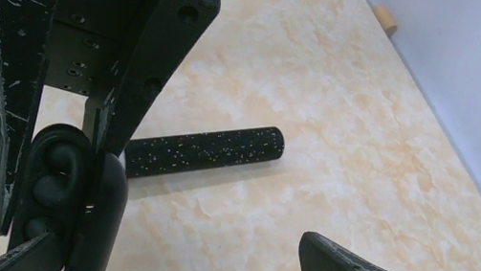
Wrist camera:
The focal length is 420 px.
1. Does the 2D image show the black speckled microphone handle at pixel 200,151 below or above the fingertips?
above
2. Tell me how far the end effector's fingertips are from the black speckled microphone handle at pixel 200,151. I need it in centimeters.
29.5
